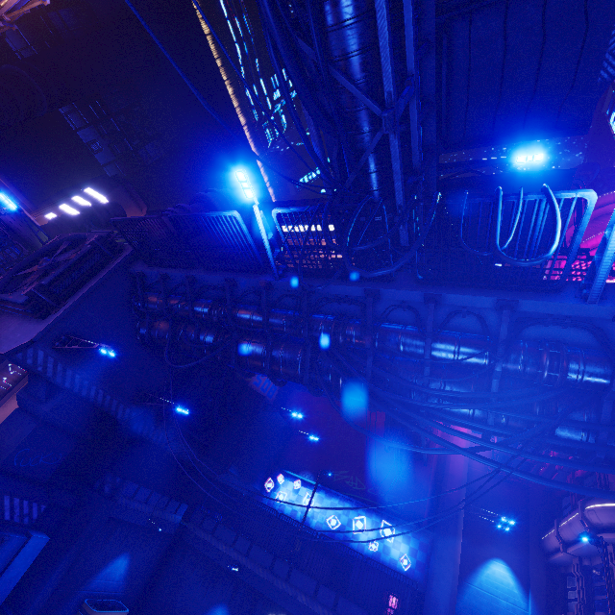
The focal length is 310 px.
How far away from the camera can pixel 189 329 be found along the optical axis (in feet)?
41.2

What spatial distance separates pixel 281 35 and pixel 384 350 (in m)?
6.94

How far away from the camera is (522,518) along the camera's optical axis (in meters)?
23.6

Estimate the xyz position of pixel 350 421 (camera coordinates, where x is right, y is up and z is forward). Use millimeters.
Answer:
(1097, -2922, 7891)

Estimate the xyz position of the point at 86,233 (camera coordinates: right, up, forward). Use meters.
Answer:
(-9.79, 3.25, 13.59)

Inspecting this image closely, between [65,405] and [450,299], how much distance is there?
14715mm

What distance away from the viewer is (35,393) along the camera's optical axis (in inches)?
502

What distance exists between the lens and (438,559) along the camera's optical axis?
18.1 meters

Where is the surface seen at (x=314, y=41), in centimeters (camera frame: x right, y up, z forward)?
(13, 463, 536)

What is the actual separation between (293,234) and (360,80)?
41.4 m

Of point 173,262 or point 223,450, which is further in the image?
point 223,450

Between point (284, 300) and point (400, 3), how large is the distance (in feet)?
26.9

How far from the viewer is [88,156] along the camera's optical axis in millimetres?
74312

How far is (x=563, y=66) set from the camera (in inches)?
337

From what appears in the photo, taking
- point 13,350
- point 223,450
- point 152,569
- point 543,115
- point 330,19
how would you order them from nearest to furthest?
point 330,19 < point 543,115 < point 13,350 < point 152,569 < point 223,450

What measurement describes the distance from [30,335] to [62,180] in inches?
3285

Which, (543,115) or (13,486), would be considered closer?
(543,115)

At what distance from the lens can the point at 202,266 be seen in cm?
1120

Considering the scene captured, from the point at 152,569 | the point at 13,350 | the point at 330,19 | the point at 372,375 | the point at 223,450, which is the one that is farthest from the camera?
the point at 223,450

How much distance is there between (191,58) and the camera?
68562 millimetres

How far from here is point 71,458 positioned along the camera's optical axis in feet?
46.8

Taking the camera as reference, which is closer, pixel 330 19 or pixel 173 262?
pixel 330 19

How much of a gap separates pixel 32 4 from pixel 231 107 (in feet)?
224
